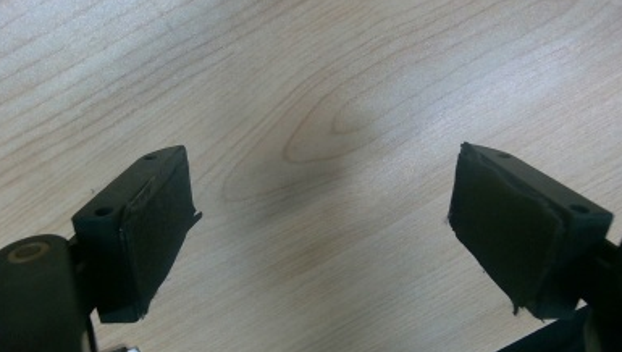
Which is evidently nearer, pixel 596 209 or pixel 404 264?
pixel 596 209

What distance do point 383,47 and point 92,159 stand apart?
121 millimetres

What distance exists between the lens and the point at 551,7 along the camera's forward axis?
134mm

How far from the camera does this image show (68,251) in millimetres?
69

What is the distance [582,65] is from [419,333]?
131mm

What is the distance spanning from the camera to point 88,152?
0.134 metres

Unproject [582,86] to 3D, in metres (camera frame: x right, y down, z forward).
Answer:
(0.107, -0.036, 0.141)

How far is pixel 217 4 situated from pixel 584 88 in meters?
0.146

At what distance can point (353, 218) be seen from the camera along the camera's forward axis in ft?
0.484

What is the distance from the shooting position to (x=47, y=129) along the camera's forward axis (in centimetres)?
13.1

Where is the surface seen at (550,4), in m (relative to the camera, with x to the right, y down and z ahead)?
(0.090, -0.065, 0.134)

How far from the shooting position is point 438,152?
0.144m

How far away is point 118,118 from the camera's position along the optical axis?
0.132 metres

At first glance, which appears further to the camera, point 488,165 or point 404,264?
point 404,264

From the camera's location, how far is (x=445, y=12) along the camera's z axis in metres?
0.132

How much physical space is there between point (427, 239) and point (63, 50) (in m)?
0.161

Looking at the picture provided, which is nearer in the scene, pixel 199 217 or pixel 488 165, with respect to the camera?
pixel 488 165

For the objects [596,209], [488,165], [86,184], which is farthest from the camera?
[86,184]

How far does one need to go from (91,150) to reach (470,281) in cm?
16.9

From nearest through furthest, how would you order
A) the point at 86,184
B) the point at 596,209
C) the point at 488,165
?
the point at 596,209
the point at 488,165
the point at 86,184

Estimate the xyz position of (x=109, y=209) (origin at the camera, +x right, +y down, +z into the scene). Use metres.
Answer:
(-0.042, 0.007, 0.071)

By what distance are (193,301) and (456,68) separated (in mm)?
145

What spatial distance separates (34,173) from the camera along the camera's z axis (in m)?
0.135
